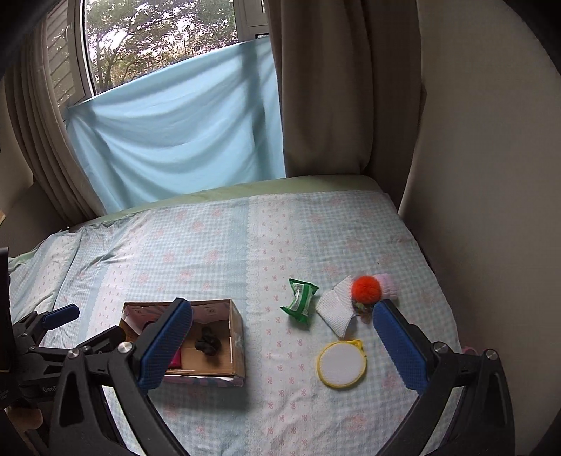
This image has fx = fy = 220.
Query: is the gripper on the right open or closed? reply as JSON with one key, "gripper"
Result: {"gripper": "open"}
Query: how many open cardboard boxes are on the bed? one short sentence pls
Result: There is one open cardboard box on the bed.
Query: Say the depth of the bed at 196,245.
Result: 63.6 centimetres.
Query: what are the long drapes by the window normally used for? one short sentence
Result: They're used to block light and give privacy at the window.
